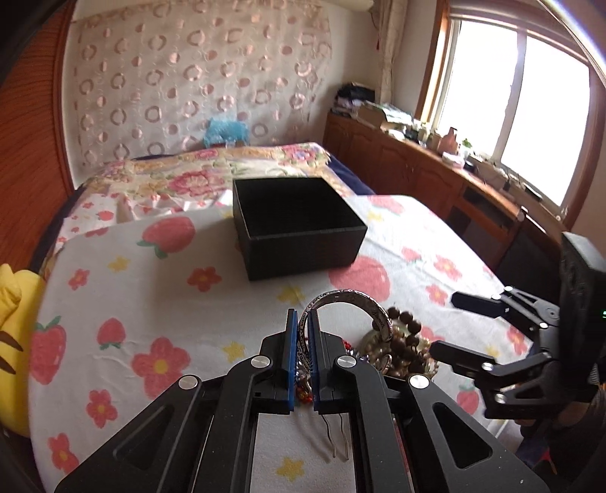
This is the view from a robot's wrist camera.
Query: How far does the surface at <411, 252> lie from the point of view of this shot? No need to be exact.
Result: approx. 32 cm
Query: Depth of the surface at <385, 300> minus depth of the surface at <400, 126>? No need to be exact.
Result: approx. -125 cm
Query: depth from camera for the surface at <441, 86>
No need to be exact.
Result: approx. 132 cm
